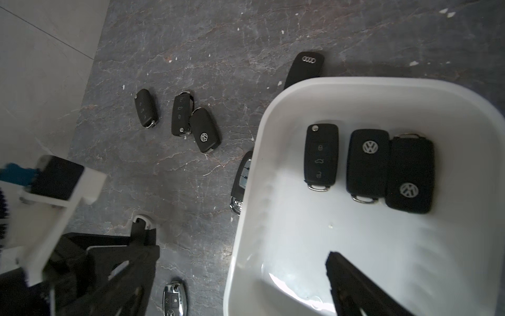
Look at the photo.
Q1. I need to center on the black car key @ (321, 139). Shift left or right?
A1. Right.

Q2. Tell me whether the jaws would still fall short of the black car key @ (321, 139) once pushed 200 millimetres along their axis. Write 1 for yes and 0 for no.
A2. 0

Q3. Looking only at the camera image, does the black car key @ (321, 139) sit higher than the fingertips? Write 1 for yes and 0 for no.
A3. 1.

